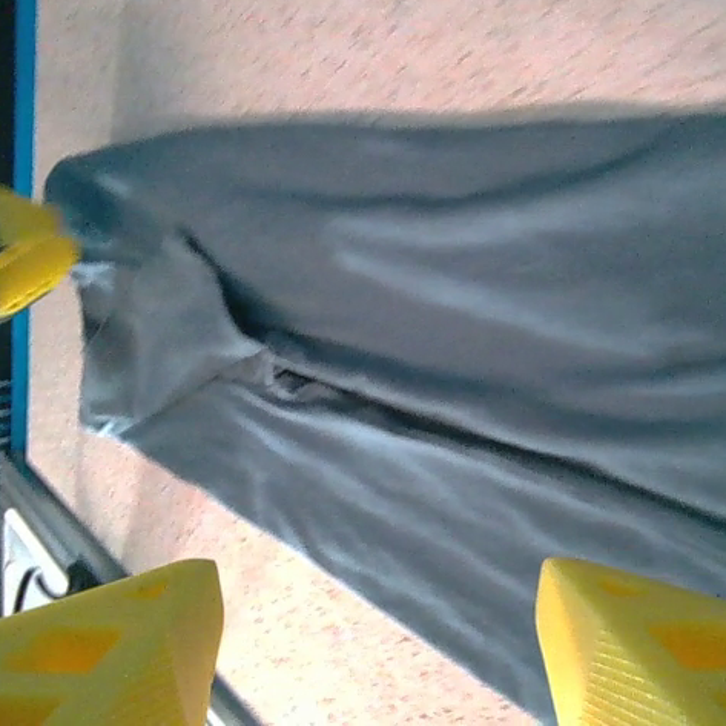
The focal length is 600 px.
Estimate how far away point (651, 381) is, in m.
0.212
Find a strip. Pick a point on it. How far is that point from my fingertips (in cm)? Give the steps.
Where the fingertips would meet: pixel (378, 587), depth ≈ 9.3 cm
Strip: pixel (521, 373), depth ≈ 24.6 cm
Forward = object depth − fingertip depth = 24.6 − 9.3 = 15.3 cm
Right of the fingertips ≈ 6.1 cm
Down from the fingertips ≈ -3.1 cm
Distance = √(forward² + right² + down²) = √(15.3² + 6.1² + (-3.1)²) = 16.8 cm
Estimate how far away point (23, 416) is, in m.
0.684
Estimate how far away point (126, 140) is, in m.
0.445
